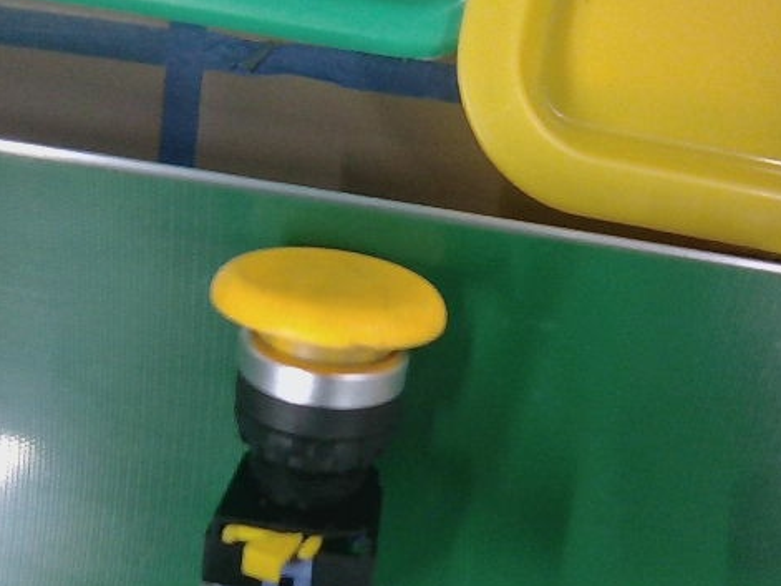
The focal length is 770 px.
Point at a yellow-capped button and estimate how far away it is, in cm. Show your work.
Location: (322, 304)
Edge pixels: (212, 294), (444, 317)
Span in pixels = sqrt((444 - 212)^2 + (317 - 294)^2) = 233 px
Actual span: about 4.0 cm
Depth = focal length * actual span / span in pixels = 770 * 4.0 / 233 = 13.2 cm
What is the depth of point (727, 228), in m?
0.185
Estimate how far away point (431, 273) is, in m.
0.147
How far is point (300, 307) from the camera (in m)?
0.126
